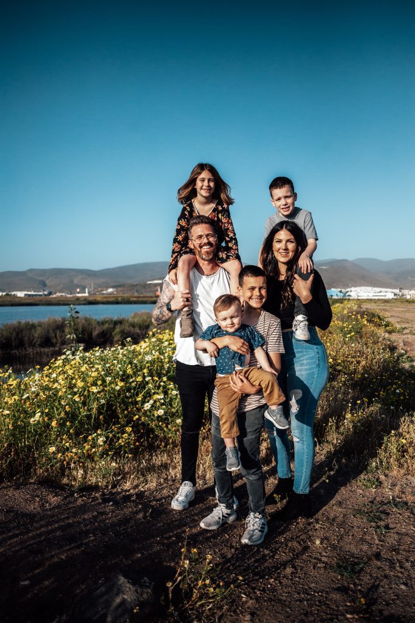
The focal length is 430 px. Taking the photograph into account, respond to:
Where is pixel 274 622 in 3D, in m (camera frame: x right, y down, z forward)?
(0.35, 1.62, 2.22)

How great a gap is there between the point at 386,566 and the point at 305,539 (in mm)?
552

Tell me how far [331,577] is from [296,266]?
2.08 m

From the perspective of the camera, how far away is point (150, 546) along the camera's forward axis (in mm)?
2867

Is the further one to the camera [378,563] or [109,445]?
[109,445]

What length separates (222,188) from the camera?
3779 mm

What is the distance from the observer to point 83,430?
14.9ft

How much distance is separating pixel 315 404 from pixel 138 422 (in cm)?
247

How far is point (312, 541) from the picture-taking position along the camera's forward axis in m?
3.04

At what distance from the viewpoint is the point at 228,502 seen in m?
3.20

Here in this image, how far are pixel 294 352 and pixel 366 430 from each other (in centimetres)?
253

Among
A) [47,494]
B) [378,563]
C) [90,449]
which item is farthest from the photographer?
[90,449]

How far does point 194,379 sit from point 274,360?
726mm

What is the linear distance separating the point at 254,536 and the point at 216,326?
1464mm

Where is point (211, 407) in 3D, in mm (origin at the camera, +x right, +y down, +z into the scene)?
(27, 714, 3172)

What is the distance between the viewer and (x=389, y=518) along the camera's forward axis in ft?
11.0

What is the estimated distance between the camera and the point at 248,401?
291 cm

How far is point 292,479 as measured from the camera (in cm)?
369

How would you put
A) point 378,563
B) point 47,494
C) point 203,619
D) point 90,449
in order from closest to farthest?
point 203,619 < point 378,563 < point 47,494 < point 90,449

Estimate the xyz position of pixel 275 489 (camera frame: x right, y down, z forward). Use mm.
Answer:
(584, 1524, 3646)

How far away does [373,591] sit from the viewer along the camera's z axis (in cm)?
247

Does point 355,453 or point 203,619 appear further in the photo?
point 355,453

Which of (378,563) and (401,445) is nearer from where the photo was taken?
(378,563)
